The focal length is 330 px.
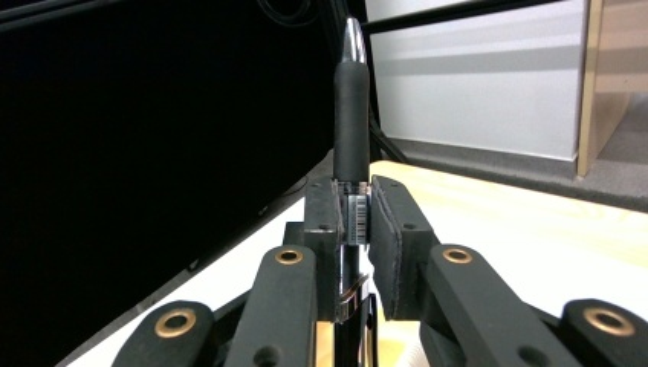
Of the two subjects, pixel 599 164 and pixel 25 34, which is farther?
pixel 599 164

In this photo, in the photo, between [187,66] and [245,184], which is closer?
[187,66]

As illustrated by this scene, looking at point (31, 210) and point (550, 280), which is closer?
point (550, 280)

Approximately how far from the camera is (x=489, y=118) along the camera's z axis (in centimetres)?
133.9

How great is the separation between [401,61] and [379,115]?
12.67 inches

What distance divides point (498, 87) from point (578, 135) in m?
0.313

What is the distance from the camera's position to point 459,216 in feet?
1.209

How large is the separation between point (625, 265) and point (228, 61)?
1.151 metres

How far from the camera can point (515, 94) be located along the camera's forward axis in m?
1.218

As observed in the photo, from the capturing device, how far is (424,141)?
163.3 cm

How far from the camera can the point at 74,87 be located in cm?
87.0

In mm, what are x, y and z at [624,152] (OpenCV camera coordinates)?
(1143, -117, 1253)

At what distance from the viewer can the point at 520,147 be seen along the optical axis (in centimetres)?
131.1

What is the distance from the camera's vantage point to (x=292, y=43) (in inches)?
50.96

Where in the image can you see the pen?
(352,115)

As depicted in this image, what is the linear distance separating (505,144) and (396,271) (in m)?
1.480

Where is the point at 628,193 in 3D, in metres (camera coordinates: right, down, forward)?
(1.001, 0.034, 1.081)

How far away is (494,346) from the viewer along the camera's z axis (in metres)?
0.045
